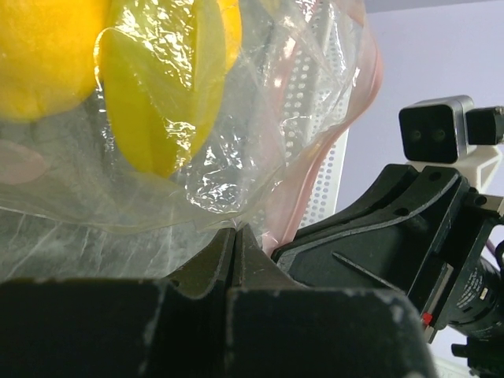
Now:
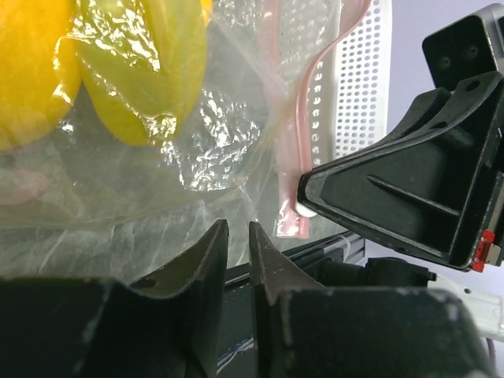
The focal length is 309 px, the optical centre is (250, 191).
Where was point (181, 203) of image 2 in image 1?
[151, 230]
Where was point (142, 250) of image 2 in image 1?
[106, 272]
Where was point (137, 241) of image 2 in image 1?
[104, 262]
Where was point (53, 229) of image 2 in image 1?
[27, 241]
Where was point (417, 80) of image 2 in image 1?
[368, 147]
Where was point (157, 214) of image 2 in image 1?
[128, 238]
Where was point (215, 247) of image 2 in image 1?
on the gripper
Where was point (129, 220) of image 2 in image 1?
[101, 240]
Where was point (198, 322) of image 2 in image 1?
on the gripper
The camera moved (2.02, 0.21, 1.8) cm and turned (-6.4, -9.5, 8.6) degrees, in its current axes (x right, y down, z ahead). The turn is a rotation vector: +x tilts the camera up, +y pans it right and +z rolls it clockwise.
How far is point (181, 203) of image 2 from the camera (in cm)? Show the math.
In image 1: (151, 230)
Lens distortion: small
Without the rotation = (151, 230) rotated by (6.4, 9.5, -8.6) degrees = (210, 204)
Parallax in x = 210 − 181 = 29 px
Pixels from centre = 210 − 250 = -40 px
Depth = (focal length × move right − pixels from centre × move ahead) ÷ parallax = (309 × 2.02 − (-40) × 1.8) ÷ 29 = (624.18 − (-72)) ÷ 29 = 696.18 ÷ 29 = 24.0 cm
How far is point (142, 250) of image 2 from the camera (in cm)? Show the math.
In image 1: (106, 272)
Lens distortion: small
Without the rotation = (106, 272) rotated by (6.4, 9.5, -8.6) degrees = (177, 248)
Parallax in x = 177 − 142 = 35 px
Pixels from centre = 177 − 250 = -73 px
Depth = (focal length × move right − pixels from centre × move ahead) ÷ parallax = (309 × 2.02 − (-73) × 1.8) ÷ 35 = (624.18 − (-131.4)) ÷ 35 = 755.58 ÷ 35 = 21.6 cm
